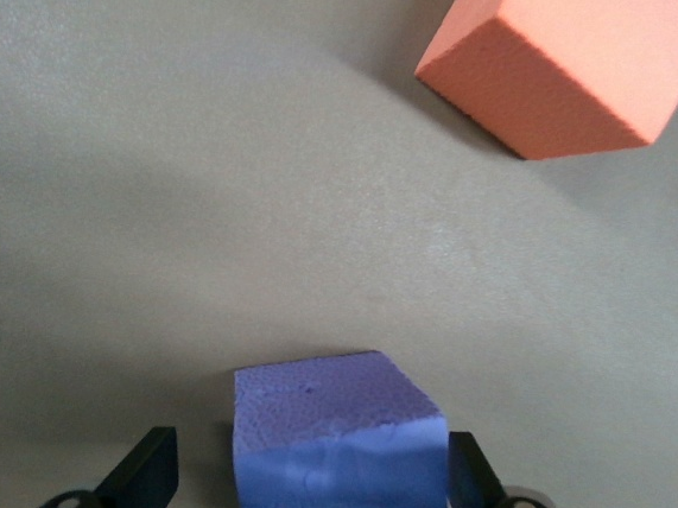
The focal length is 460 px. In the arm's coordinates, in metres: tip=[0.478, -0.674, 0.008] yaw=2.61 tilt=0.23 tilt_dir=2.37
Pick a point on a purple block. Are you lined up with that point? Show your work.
Purple block: pixel (333, 449)
Where the gripper would land: (313, 454)
Error right in the image ≈ -0.001 m
Error up in the image ≈ 0.025 m
Image right, in the arm's axes = (cos(yaw), sin(yaw)) = (cos(2.61), sin(2.61)) = (-0.862, 0.507)
Image up, in the arm's axes = (-sin(yaw), cos(yaw)) = (-0.507, -0.862)
Move = error right × image right + error up × image up = -0.001 × (-0.862, 0.507) + 0.025 × (-0.507, -0.862) = (-0.012, -0.022) m
Goal = tip + move = (0.478, -0.674) + (-0.012, -0.022) = (0.466, -0.696) m
Length of the move = √((-0.012)² + (-0.022)²) = 0.025 m
Lined up (within 0.02 m)? 0.025 ≥ 0.02, so no
